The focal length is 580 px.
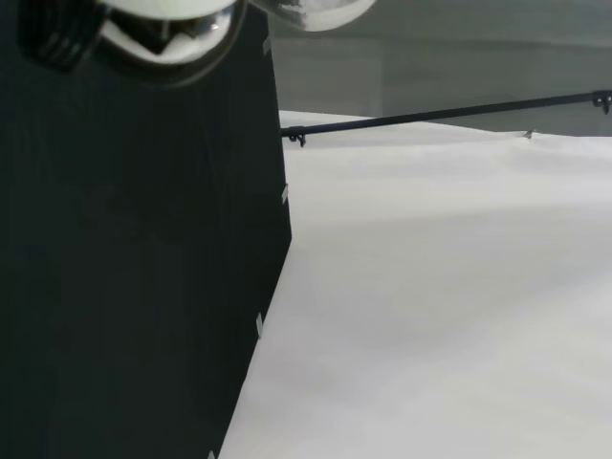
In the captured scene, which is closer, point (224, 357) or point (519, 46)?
point (224, 357)

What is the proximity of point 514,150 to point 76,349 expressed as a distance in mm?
1135

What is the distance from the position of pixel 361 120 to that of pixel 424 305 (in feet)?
1.765

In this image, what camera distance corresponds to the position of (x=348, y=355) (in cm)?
93.7

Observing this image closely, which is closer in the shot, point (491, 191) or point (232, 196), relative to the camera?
point (232, 196)

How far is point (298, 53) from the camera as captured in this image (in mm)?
1343

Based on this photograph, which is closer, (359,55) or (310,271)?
(310,271)

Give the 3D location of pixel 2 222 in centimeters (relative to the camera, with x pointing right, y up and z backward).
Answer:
(-19.4, 0.5, -37.3)

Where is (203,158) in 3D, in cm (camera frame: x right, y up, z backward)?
(-12.6, 8.6, -69.6)

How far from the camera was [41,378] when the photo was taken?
42.3cm

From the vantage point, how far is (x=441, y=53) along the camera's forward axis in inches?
51.06

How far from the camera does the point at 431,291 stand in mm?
1033

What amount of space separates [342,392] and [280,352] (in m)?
0.126

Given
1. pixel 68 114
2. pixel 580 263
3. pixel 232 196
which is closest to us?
pixel 68 114

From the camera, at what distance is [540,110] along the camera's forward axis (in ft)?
4.462

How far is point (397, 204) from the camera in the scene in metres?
1.222

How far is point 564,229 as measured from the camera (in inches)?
45.03

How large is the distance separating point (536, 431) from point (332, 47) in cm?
90.0

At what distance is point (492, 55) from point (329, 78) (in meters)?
0.369

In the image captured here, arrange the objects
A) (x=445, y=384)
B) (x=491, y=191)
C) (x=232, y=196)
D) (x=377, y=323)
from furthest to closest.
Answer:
(x=491, y=191)
(x=377, y=323)
(x=445, y=384)
(x=232, y=196)

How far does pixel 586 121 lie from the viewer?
1360 mm

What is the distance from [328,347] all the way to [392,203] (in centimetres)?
39.7

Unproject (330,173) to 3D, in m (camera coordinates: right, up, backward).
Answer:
(0.049, 0.128, -1.310)
